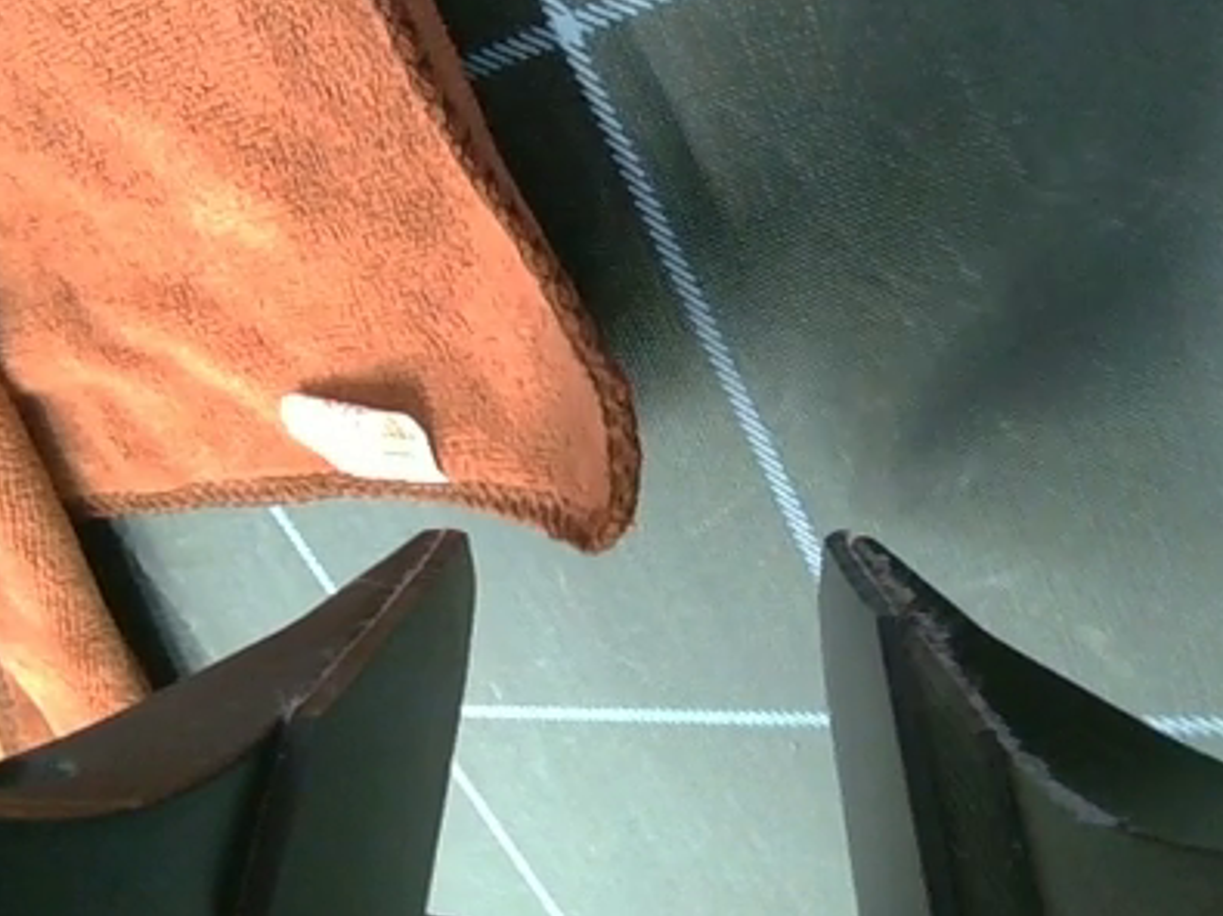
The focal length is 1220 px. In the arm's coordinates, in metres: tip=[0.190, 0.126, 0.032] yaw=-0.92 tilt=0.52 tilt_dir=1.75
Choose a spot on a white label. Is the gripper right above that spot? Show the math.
White label: at (366, 444)
Going straight down, the gripper lands at: (723, 459)
Error right in the picture ≈ -0.055 m
Error up in the picture ≈ -0.011 m
Picture right, in the arm's axes = (cos(yaw), sin(yaw)) = (cos(-0.92), sin(-0.92)) = (0.606, -0.796)
Picture up, in the arm's axes = (-sin(yaw), cos(yaw)) = (0.796, 0.606)
Move = error right * picture right + error up * picture up = -0.055 * (0.606, -0.796) + (-0.011) * (0.796, 0.606) = (-0.042, 0.037) m
Goal = tip + move = (0.190, 0.126) + (-0.042, 0.037) = (0.148, 0.163) m
Length of the move = sqrt((-0.042)^2 + 0.037^2) = 0.056 m
Lined up (within 0.02 m)? 0.056 >= 0.02, so no
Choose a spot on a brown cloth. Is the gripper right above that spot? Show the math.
Brown cloth: at (78, 140)
Going straight down, the gripper lands at: (723, 459)
Error right in the picture ≈ -0.101 m
Error up in the picture ≈ 0.029 m
Picture right, in the arm's axes = (cos(yaw), sin(yaw)) = (cos(-0.92), sin(-0.92)) = (0.606, -0.796)
Picture up, in the arm's axes = (-sin(yaw), cos(yaw)) = (0.796, 0.606)
Move = error right * picture right + error up * picture up = -0.101 * (0.606, -0.796) + 0.029 * (0.796, 0.606) = (-0.038, 0.098) m
Goal = tip + move = (0.190, 0.126) + (-0.038, 0.098) = (0.152, 0.224) m
Length of the move = sqrt((-0.038)^2 + 0.098^2) = 0.105 m
Lined up (within 0.02 m)? 0.105 >= 0.02, so no
